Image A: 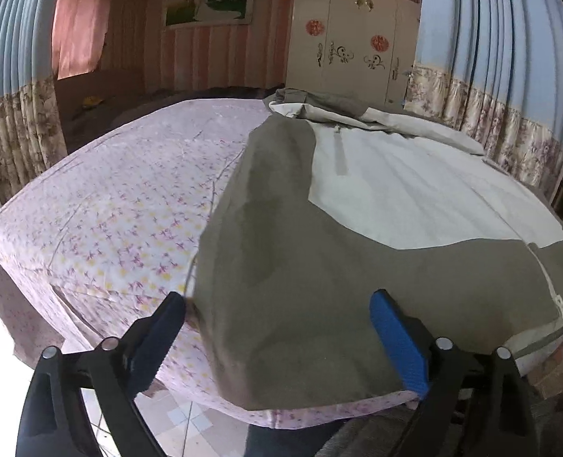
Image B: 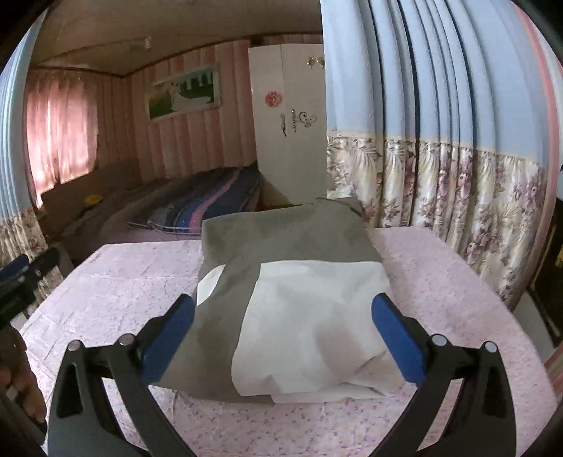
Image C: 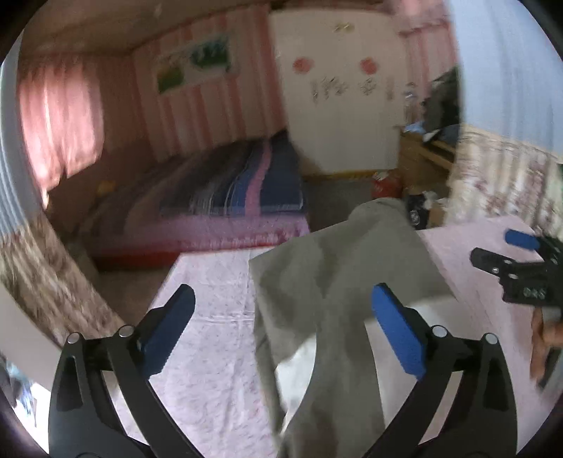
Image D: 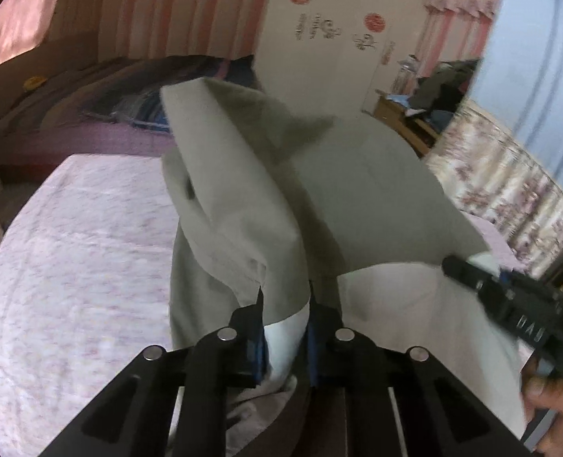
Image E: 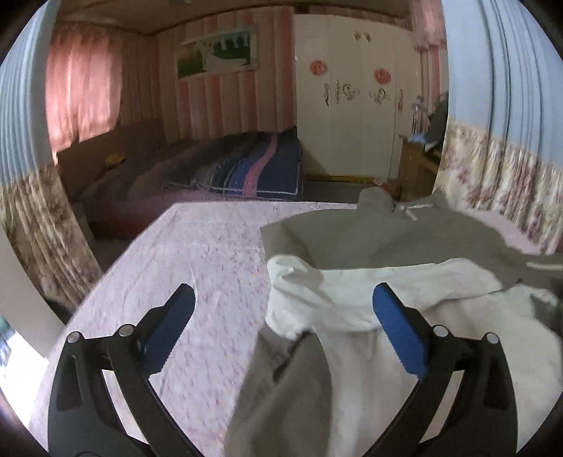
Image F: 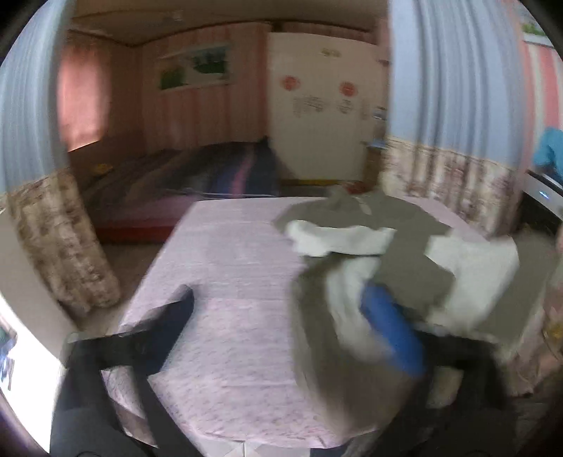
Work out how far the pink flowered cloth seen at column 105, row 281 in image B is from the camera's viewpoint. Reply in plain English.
Roughly 0.374 m.

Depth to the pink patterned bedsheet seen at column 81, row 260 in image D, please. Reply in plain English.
I'd say 0.190 m.

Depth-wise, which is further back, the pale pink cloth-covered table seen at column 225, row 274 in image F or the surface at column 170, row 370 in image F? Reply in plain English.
Farther: the pale pink cloth-covered table seen at column 225, row 274 in image F

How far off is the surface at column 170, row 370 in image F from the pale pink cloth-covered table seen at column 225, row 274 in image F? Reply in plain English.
Looks like 0.233 m.

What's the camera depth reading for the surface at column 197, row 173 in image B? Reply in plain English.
It's about 2.942 m away.

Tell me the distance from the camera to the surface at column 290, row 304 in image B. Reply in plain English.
I'd say 0.204 m.

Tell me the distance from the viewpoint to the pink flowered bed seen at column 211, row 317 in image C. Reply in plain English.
0.330 m.

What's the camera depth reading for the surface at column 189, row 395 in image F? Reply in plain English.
0.211 m, roughly.

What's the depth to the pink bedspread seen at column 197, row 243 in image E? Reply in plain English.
0.378 m.

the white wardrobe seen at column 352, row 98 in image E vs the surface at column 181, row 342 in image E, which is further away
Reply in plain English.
The white wardrobe seen at column 352, row 98 in image E, it's more distant.

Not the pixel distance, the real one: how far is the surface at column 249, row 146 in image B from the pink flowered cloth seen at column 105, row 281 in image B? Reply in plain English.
2.909 m or so.

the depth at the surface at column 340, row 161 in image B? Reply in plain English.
About 0.518 m from the camera.

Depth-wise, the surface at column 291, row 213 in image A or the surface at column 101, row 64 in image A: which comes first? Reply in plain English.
The surface at column 291, row 213 in image A, by the look of it.

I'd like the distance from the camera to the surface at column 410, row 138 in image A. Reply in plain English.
Close to 0.382 m.

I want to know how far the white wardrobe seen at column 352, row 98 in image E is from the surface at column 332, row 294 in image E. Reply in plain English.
About 2.491 m, straight-line.

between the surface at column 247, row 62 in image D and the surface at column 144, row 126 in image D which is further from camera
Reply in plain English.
I think the surface at column 247, row 62 in image D.

